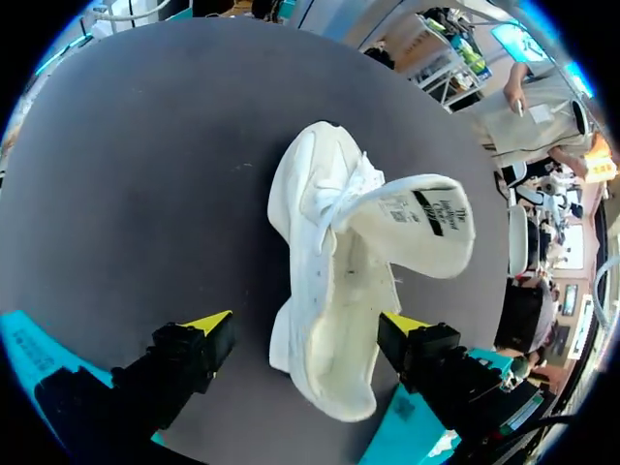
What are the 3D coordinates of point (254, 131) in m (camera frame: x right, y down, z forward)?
(-0.063, -0.126, 0.214)

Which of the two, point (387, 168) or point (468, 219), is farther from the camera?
point (387, 168)

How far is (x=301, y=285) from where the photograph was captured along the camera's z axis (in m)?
0.137

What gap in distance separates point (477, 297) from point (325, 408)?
18.94 inches

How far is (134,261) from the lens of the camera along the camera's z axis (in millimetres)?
163

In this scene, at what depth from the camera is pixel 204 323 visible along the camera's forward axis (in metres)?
0.082

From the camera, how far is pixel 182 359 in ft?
0.173

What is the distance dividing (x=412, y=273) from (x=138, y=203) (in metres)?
0.377

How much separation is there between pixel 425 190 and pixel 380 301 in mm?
97

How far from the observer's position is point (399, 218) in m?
0.115

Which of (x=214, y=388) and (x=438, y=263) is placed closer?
(x=438, y=263)

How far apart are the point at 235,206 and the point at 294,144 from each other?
0.088m

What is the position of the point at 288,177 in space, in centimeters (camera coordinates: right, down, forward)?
(-1.8, -5.4, 17.9)

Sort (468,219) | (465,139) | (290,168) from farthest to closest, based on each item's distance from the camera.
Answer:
1. (465,139)
2. (290,168)
3. (468,219)

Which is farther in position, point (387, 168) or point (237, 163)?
point (387, 168)

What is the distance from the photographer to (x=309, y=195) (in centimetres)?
15.7

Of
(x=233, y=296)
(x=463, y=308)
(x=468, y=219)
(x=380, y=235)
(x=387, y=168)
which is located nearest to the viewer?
(x=468, y=219)

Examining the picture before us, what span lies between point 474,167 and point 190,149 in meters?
0.633

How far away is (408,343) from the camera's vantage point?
2.63 inches

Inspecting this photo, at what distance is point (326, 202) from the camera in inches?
5.67

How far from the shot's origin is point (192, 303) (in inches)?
7.27

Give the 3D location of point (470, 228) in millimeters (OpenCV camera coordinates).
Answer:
(79, -5, 77)

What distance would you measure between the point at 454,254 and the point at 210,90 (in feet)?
1.007
